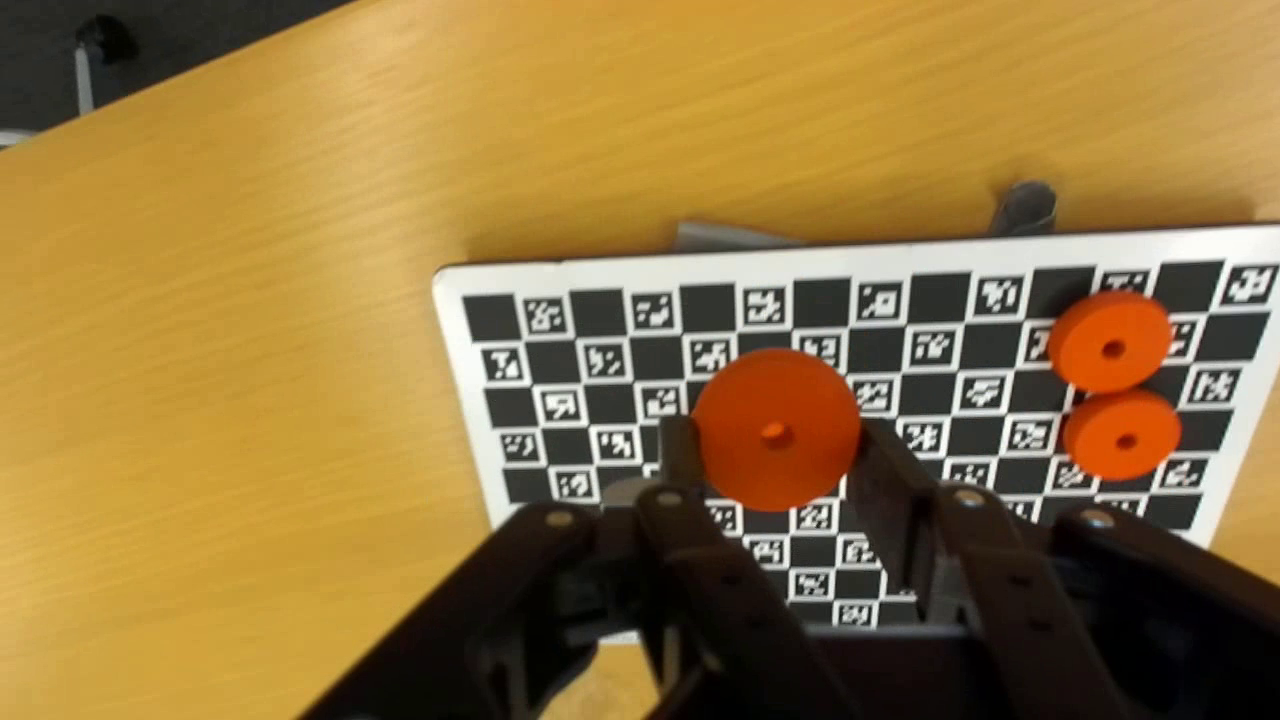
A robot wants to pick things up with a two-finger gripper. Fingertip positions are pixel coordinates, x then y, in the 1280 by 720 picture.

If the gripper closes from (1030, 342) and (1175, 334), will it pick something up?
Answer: Yes

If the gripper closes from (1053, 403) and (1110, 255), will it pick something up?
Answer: Yes

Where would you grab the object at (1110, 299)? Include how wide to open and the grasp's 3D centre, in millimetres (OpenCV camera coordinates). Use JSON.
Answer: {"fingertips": [[1028, 388], [1185, 277]], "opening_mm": 59, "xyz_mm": [159, -10, 254]}

